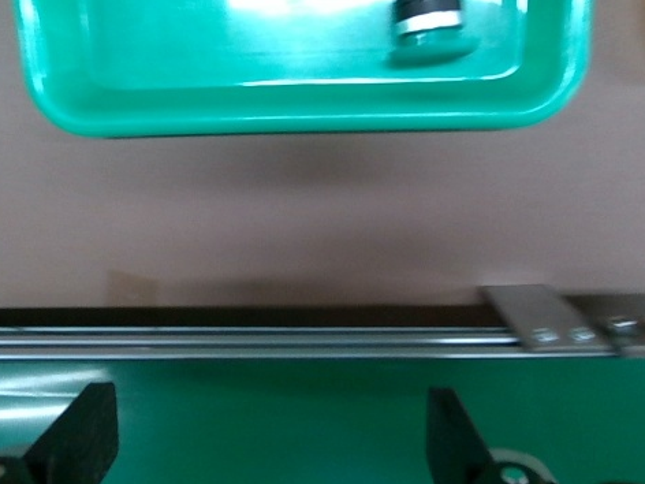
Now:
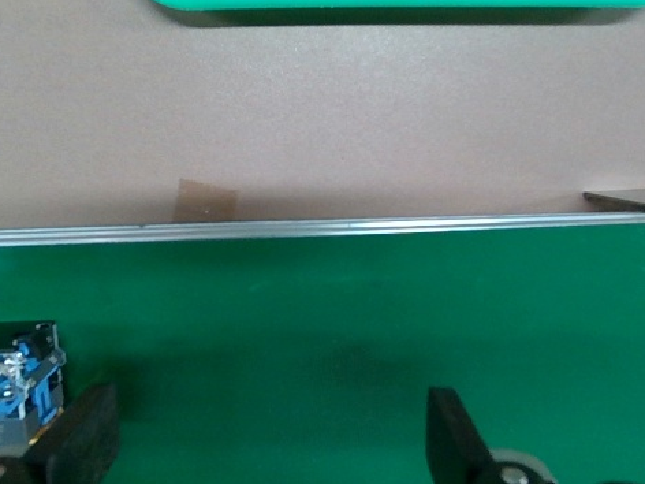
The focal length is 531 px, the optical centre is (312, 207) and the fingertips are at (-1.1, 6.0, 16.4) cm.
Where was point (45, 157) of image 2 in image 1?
out of view
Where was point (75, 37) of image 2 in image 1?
[0, 148]
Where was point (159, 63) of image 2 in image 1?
[78, 170]
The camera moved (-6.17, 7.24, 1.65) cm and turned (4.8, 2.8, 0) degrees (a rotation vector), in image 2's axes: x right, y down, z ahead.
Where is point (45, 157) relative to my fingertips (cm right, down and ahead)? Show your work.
Same point in image 1: out of view, so can't triangulate
Estimated depth ~ 25.8 cm
Right of the camera = (x - centre x) * depth / focal length = (45 - 312) * 25.8 / 531 = -13.0 cm
Down from the camera = (y - centre y) * depth / focal length = (157 - 207) * 25.8 / 531 = -2.4 cm
Offset = (right, down, depth) - fingertips = (-13.0, -2.4, 25.8) - (-1.1, 6.0, 16.4) = (-11.9, -8.4, 9.4) cm
Would the fingertips close on that exact spot? no
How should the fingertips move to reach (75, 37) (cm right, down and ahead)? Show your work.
Same point in image 1: (0, 148)
Lens distortion: small
Without the rotation = (0, 148) rotated by (-4.8, -2.8, 0) degrees = (-34, 192)
Parallax in y = 192 - 37 = 155 px
Pixels from centre = 192 - 207 = -15 px
Depth = (focal length * move down - pixels from centre * move ahead) / parallax = (531 * 7.24 - (-15) * 1.65) / 155 = (3844.44 - (-24.75)) / 155 = 3869.19 / 155 = 25.0 cm
Right of the camera = (x - centre x) * depth / focal length = (75 - 312) * 25.0 / 531 = -11.2 cm
Down from the camera = (y - centre y) * depth / focal length = (37 - 207) * 25.0 / 531 = -8.0 cm
Offset = (right, down, depth) - fingertips = (-11.2, -8.0, 25.0) - (-1.1, 6.0, 16.4) = (-10.1, -14.0, 8.6) cm
Would the fingertips close on that exact spot? no
